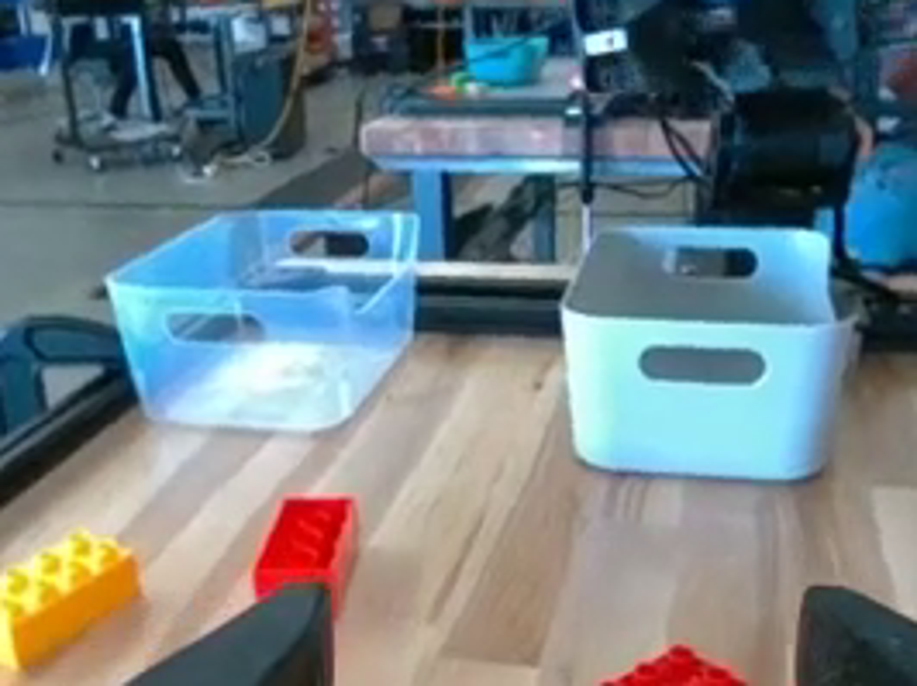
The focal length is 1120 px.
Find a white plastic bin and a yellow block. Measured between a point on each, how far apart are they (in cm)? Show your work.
White plastic bin: pixel (708, 332), depth ~ 51.0 cm
Yellow block: pixel (18, 615), depth ~ 40.9 cm
Offset across the image ~ 29.6 cm
Depth offset = 51.0 - 40.9 = 10.1 cm
Total distance = sqrt(offset across the image**2 + depth offset**2) = sqrt(29.6**2 + 10.1**2) = 31.3 cm
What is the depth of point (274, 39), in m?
4.959
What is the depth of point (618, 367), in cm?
52.7
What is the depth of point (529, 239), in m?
2.197
